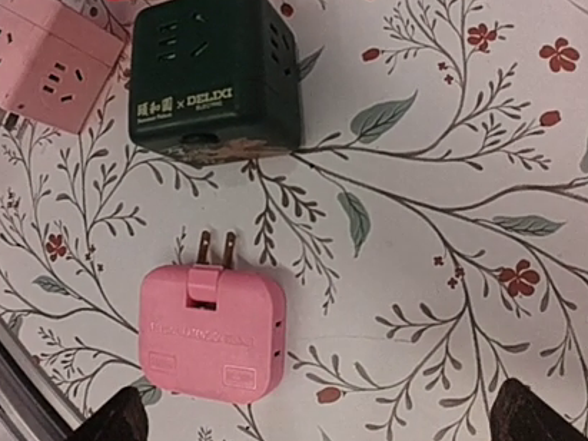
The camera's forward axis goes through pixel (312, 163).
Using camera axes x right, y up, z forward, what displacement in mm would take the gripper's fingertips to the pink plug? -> (-43, -17, 99)
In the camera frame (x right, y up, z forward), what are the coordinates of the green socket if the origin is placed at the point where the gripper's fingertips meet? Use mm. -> (-36, 84, 74)
